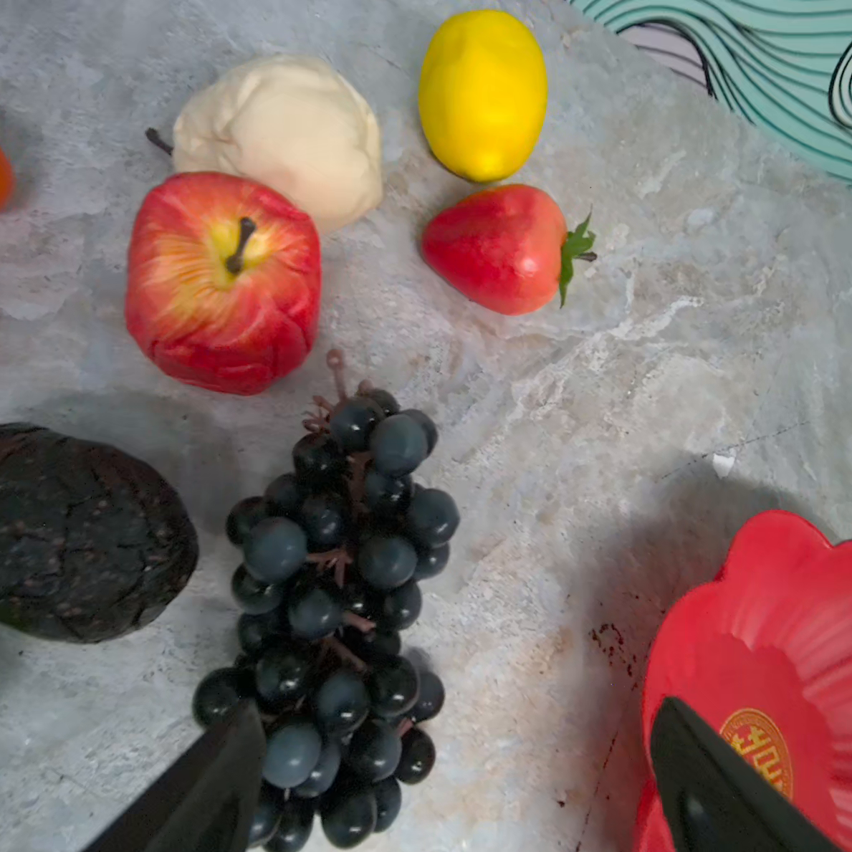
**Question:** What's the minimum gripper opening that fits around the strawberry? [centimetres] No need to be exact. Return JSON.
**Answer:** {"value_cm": 7}

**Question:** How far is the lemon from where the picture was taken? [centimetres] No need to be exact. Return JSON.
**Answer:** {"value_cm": 24}

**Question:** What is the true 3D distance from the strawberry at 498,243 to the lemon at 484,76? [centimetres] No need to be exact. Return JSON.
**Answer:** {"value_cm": 8}

